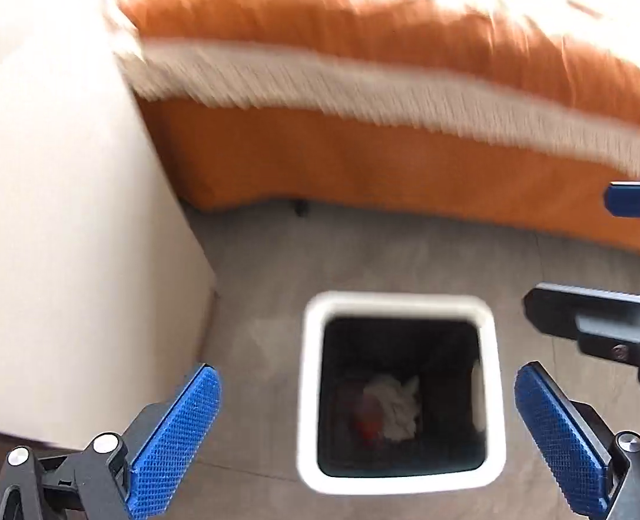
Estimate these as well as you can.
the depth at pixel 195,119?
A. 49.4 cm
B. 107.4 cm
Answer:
A.
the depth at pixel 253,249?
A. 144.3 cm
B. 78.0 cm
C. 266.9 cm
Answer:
B.
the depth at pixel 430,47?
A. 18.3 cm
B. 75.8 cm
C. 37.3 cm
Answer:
C.
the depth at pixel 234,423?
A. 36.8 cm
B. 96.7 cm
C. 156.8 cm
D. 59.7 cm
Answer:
D.
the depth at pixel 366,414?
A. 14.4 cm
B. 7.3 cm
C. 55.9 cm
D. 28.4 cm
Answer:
C.
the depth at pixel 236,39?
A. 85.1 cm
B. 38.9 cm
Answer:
B.
